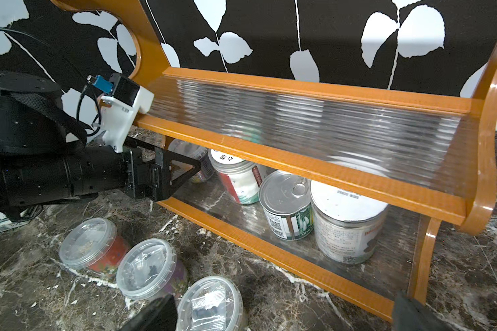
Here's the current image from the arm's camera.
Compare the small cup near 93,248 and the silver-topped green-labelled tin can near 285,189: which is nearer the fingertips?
silver-topped green-labelled tin can

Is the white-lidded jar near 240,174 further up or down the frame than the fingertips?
up

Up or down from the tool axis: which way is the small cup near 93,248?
down

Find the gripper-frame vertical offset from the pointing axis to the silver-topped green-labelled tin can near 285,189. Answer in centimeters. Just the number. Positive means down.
6.2

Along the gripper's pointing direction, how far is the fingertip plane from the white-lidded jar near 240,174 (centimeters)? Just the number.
23.2

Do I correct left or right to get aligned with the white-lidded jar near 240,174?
left

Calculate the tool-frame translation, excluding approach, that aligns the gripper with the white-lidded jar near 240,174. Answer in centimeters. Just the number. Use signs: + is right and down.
-6.1, 5.4

